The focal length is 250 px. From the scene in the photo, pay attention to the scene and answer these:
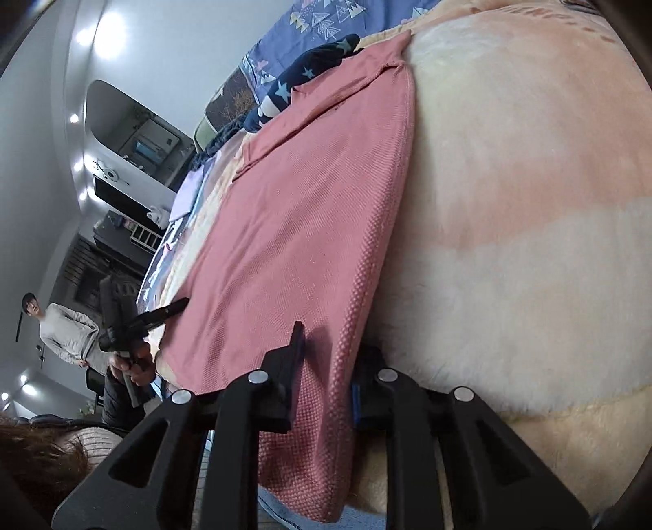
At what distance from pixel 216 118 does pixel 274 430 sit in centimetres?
179.5

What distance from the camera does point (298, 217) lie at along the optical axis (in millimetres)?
191

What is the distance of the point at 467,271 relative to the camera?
0.085 m

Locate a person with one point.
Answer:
(69, 334)

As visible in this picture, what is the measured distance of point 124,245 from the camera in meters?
3.586

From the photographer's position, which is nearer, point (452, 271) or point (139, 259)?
point (452, 271)

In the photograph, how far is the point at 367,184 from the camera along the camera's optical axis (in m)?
0.143

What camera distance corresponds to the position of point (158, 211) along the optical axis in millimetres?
2990

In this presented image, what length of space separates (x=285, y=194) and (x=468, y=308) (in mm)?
199

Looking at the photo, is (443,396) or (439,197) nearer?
(443,396)

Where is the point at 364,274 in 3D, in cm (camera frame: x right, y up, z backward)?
(1.7, -0.4, -10.0)

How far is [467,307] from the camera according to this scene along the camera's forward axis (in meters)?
0.080

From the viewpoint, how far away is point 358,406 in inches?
2.67

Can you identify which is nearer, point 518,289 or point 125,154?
point 518,289

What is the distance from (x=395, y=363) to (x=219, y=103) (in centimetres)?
175.2

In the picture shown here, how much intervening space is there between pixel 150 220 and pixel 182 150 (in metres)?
1.349

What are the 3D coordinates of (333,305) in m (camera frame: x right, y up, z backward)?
(0.005, -0.019, -0.115)

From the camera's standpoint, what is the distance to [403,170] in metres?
0.124
